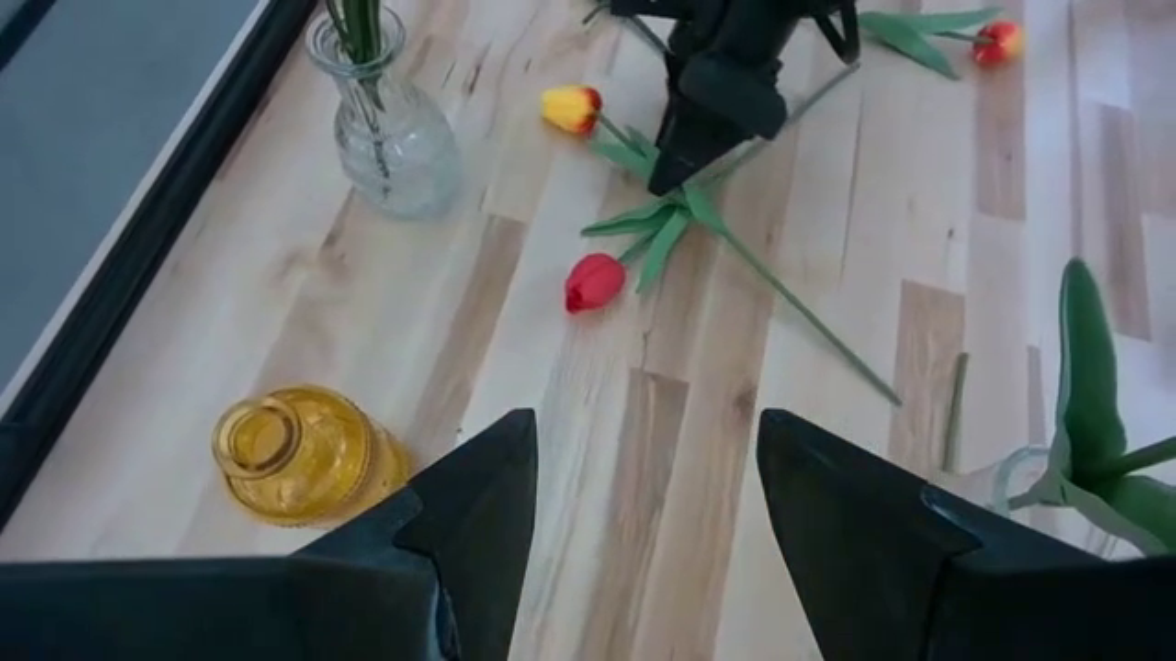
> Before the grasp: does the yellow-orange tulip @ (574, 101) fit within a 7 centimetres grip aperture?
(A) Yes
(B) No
A
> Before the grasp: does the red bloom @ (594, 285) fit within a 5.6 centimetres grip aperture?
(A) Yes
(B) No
A
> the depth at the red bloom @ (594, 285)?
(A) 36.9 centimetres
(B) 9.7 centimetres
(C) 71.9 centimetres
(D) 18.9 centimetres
A
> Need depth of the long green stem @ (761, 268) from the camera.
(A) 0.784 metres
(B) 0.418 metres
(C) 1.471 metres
B
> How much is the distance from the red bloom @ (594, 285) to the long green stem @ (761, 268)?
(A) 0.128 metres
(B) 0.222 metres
A
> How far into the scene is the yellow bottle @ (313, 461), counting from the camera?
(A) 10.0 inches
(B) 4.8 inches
A
